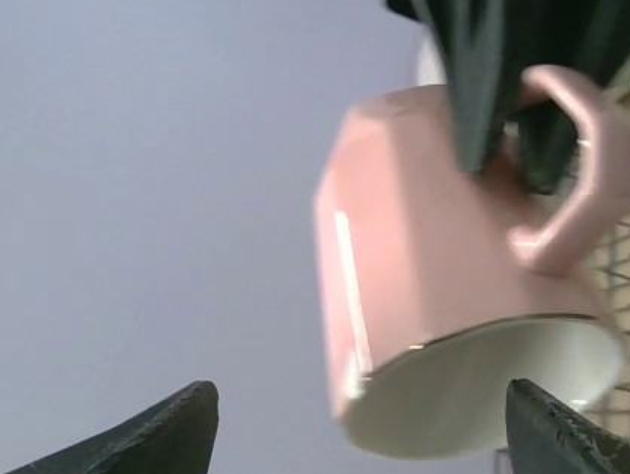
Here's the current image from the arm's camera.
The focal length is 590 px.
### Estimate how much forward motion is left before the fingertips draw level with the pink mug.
1.4 centimetres

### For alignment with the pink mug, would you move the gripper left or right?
right

